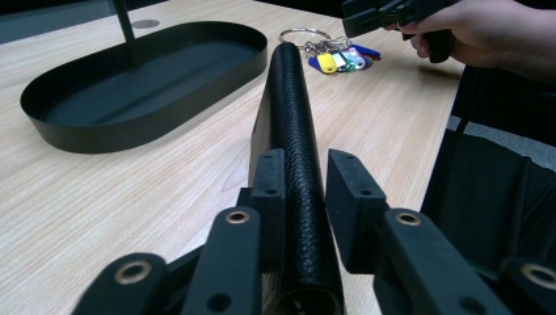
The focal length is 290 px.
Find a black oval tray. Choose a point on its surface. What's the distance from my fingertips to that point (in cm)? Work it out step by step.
Where the fingertips would meet: pixel (302, 176), depth ≈ 11.4 cm
Black oval tray: pixel (106, 101), depth ≈ 31.7 cm
Forward = object depth − fingertip depth = 31.7 − 11.4 = 20.3 cm
Right of the fingertips ≈ -20.2 cm
Down from the fingertips ≈ -7.0 cm
Distance = √(forward² + right² + down²) = √(20.3² + (-20.2)² + (-7.0)²) = 29.5 cm
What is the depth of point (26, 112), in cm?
25.2
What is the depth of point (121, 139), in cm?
25.4
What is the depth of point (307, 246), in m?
0.09
